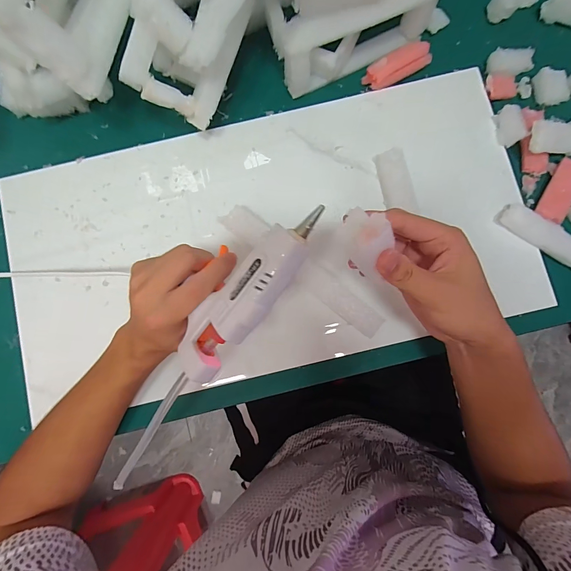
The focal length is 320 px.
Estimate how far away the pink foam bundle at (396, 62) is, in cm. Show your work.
Opposite edges: (361, 83), (429, 45)
Actual size ≈ 9.5 cm
Size in the image = √((429 − 361)² + (83 − 45)²) = 78 px
Distance from the camera = focal length × actual size / size in the image = 320 × 9.5 / 78 = 39.0 cm
